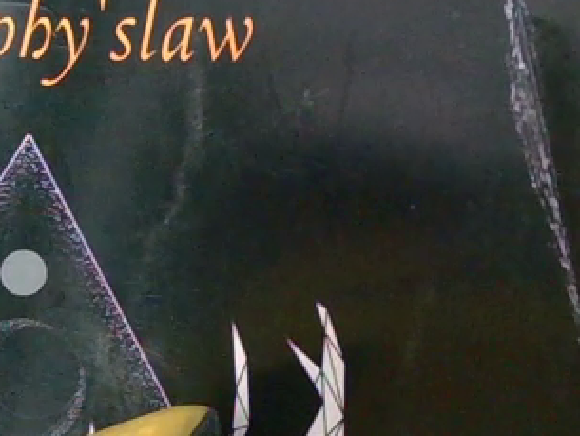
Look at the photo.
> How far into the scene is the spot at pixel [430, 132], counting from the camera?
About 7.7 cm from the camera.
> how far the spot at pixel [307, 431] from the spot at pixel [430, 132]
About 3.8 cm.
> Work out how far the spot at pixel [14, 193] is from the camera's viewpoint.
Close to 9.9 cm.
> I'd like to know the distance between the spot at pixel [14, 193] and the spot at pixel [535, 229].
Looks like 6.5 cm.
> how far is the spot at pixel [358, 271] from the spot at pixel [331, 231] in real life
Around 0.5 cm.
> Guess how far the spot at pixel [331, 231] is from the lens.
Maybe 8.4 cm.
